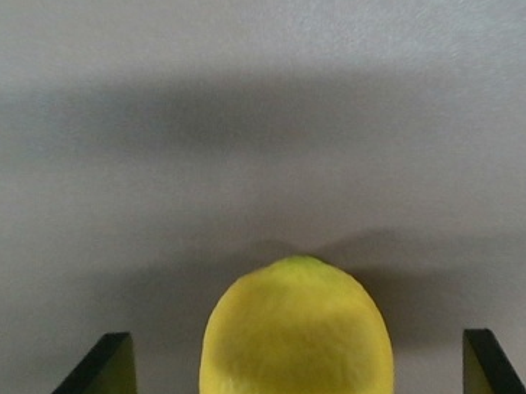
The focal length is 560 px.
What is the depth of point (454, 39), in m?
0.195
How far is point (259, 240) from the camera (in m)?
0.208
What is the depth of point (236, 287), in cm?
17.9
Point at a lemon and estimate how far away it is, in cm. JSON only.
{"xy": [296, 368], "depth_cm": 15.7}
